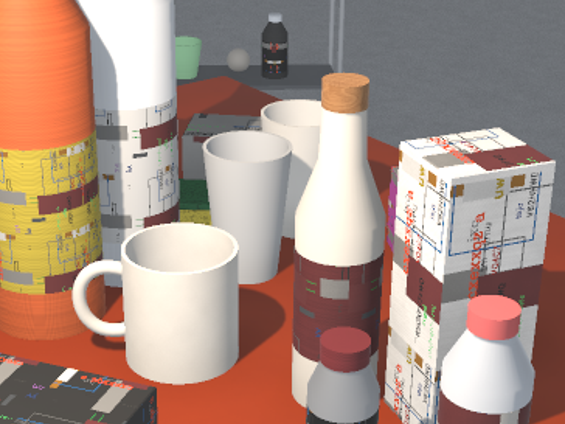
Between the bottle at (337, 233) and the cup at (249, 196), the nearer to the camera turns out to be the bottle.
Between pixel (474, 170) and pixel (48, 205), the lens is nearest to pixel (474, 170).
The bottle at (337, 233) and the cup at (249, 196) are 20 cm apart.
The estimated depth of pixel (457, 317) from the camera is 71 cm.
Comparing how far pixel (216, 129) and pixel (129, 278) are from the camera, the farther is pixel (216, 129).
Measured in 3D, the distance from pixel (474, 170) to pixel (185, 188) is 44 cm.
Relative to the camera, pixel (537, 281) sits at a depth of 73 cm.
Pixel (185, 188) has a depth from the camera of 107 cm.
